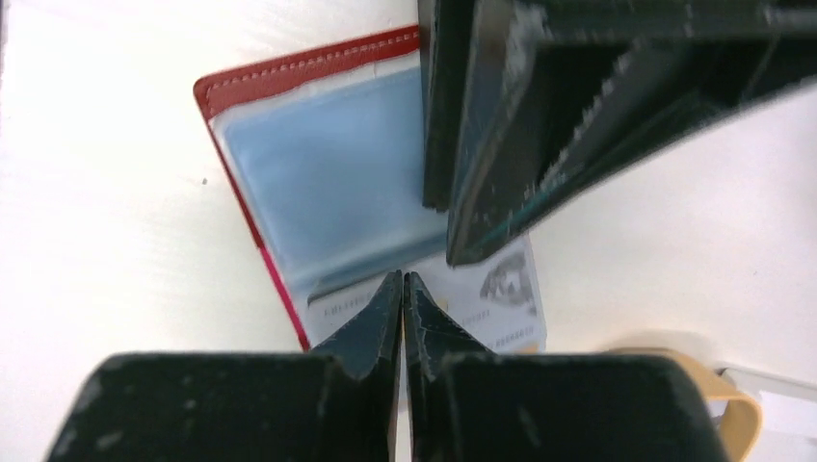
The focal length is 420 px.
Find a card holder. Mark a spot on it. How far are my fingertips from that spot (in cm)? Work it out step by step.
Where the fingertips would meet: at (401, 279), depth ≈ 15.0 cm
Card holder: at (313, 113), depth ≈ 12.9 cm
Ahead = object depth - fingertip depth = 12.9 - 15.0 = -2.1 cm
Right of the fingertips ≈ -2.7 cm
Down from the fingertips ≈ -5.4 cm
Distance = sqrt(ahead^2 + right^2 + down^2) = sqrt((-2.1)^2 + (-2.7)^2 + (-5.4)^2) = 6.4 cm
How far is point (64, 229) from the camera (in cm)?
13.3
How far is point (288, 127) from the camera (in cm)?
12.8
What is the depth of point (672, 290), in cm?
22.4
